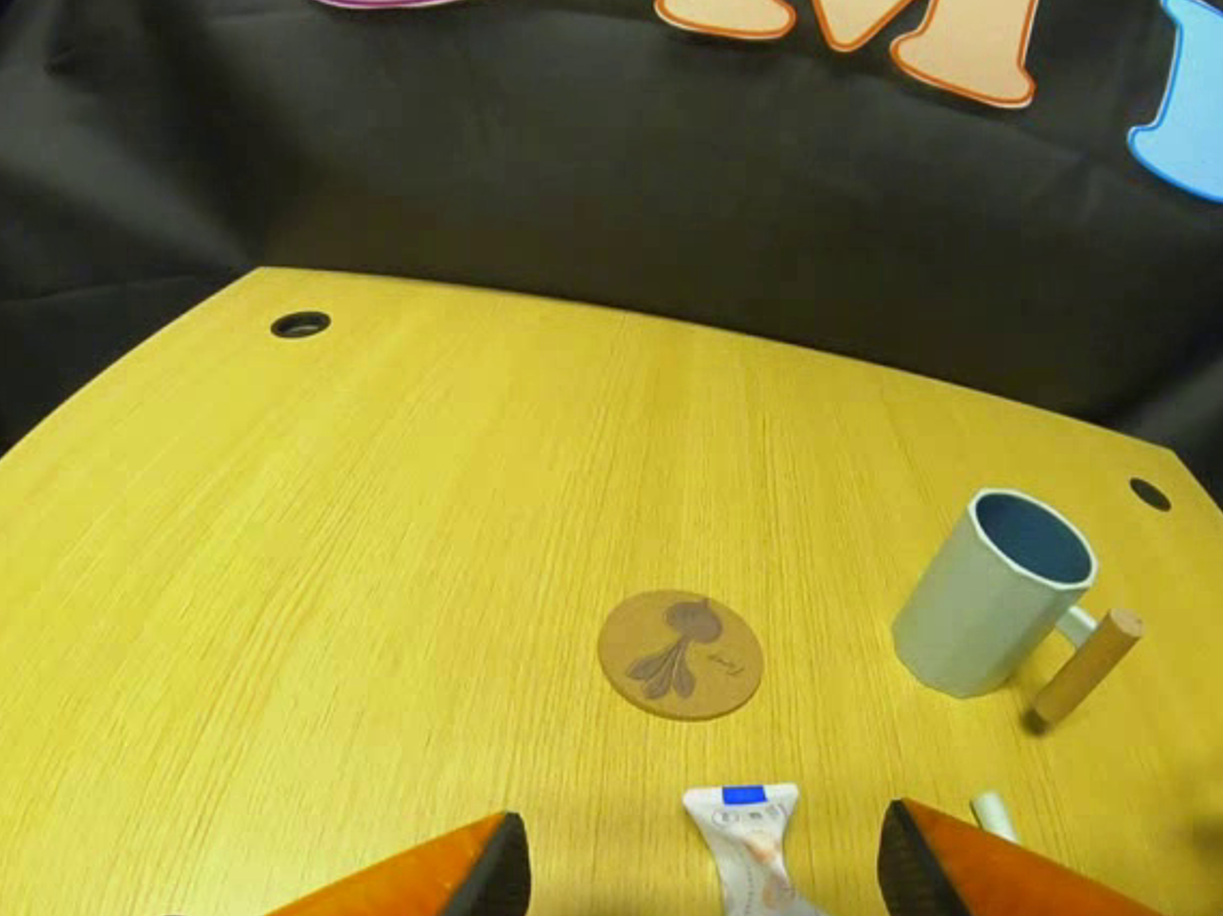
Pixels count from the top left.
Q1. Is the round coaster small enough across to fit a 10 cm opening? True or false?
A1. true

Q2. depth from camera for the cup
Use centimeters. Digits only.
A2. 29.8

